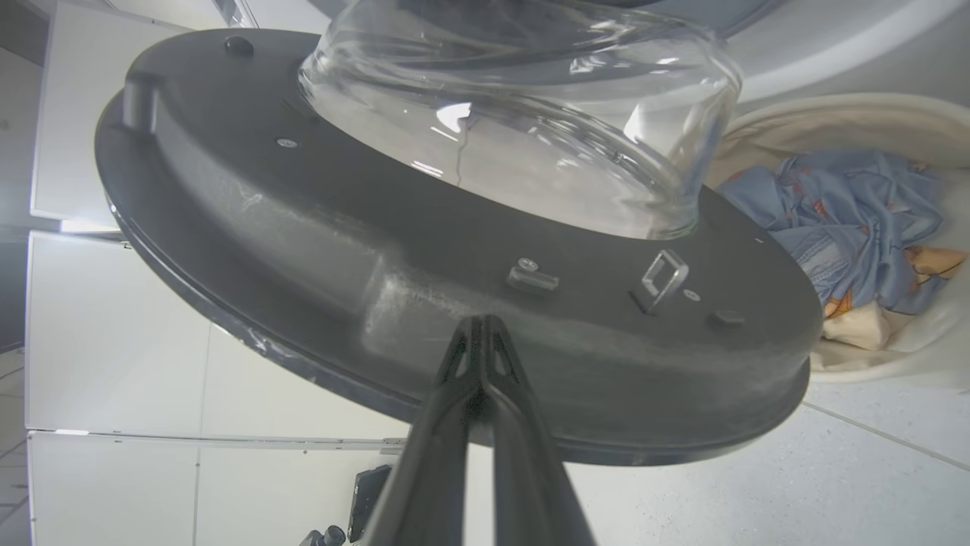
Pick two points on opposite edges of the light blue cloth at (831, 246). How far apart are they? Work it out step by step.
Physical span ≈ 14.6 cm
Edges: (831, 150), (831, 302)
Apparent span = 302 - 150 = 152 px
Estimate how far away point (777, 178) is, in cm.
37.0
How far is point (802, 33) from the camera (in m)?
0.284
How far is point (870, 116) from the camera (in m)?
0.293
